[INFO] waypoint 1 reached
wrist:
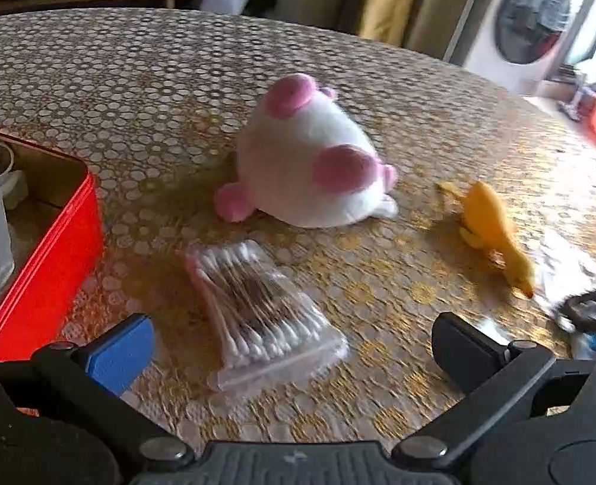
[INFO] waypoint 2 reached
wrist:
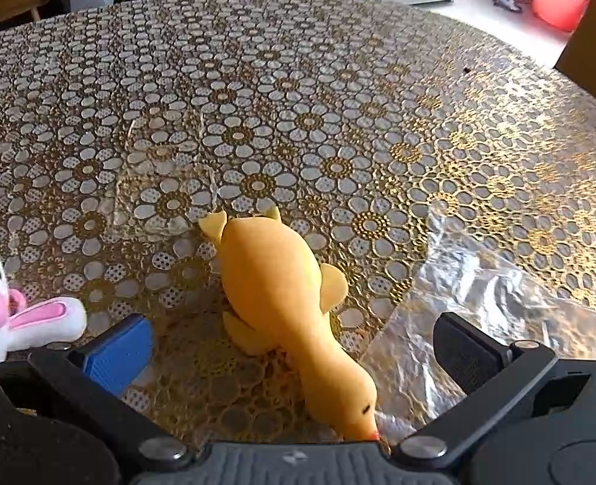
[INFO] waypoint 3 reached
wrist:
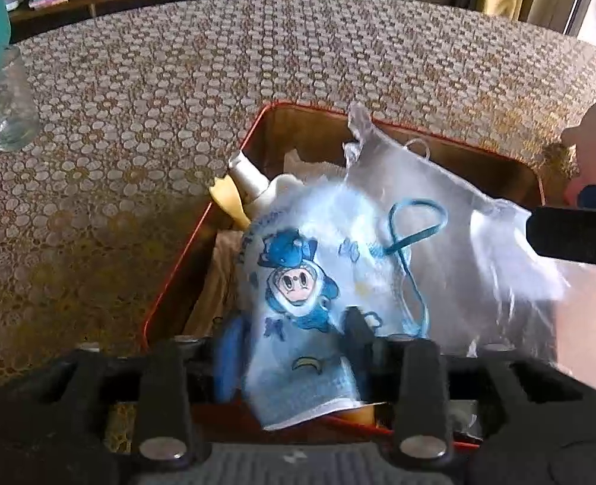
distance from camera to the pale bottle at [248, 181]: 22.9 cm
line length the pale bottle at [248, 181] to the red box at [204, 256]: 4.5 cm
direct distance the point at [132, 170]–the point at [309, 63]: 21.1 cm
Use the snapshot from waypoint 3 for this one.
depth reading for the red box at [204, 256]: 21.7 cm
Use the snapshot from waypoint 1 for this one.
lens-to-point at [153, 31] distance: 48.6 cm
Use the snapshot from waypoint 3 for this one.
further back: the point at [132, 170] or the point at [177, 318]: The point at [132, 170]
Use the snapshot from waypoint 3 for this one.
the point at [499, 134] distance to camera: 37.2 cm
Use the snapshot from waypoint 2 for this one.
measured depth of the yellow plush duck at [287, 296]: 17.4 cm
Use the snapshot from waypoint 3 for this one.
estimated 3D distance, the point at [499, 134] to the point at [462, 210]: 21.0 cm
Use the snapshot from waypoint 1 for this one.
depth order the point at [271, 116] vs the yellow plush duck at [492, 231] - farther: The yellow plush duck at [492, 231]
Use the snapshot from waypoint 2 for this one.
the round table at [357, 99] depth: 30.5 cm
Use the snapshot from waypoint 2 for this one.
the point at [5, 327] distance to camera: 14.6 cm
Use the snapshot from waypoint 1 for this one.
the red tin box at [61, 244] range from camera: 21.0 cm
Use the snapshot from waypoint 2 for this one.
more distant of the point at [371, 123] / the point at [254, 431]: The point at [371, 123]
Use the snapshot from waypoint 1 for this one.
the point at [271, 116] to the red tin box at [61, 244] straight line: 15.2 cm
